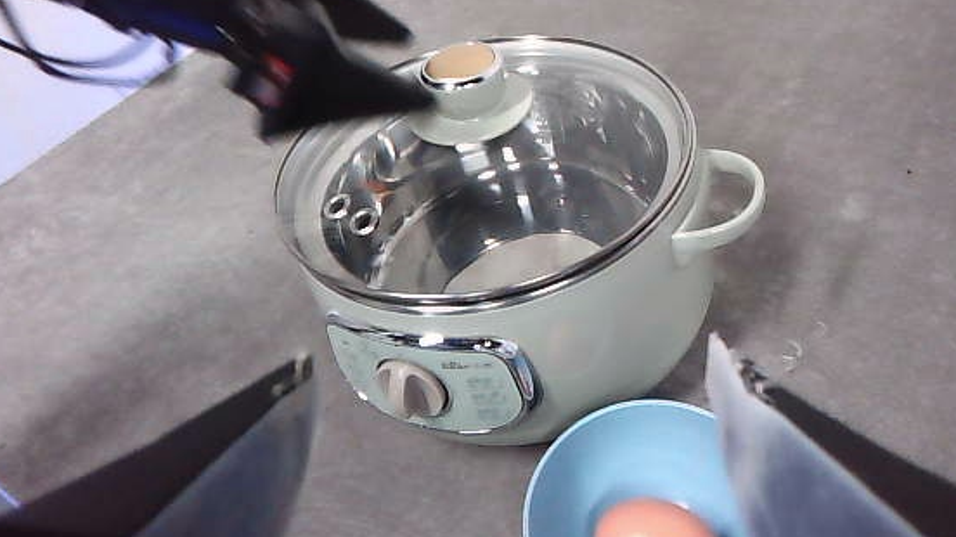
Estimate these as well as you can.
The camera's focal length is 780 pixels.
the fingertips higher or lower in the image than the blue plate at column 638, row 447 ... higher
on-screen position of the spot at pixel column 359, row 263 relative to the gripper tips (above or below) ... above
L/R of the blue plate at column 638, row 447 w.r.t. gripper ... right
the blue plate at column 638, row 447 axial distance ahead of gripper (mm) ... 218
